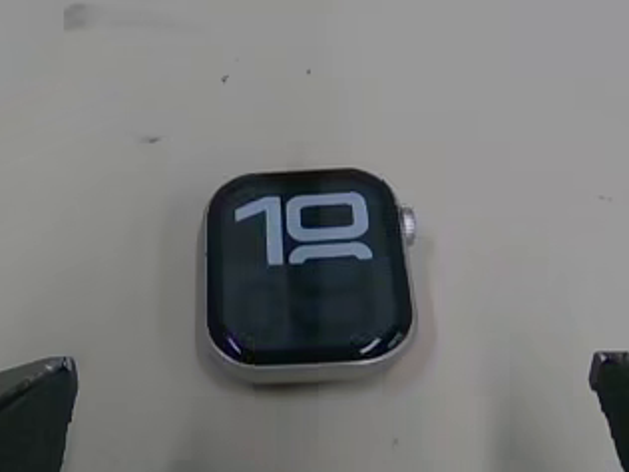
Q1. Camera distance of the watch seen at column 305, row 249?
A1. About 131 mm.

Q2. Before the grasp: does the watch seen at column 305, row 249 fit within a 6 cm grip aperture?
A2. yes

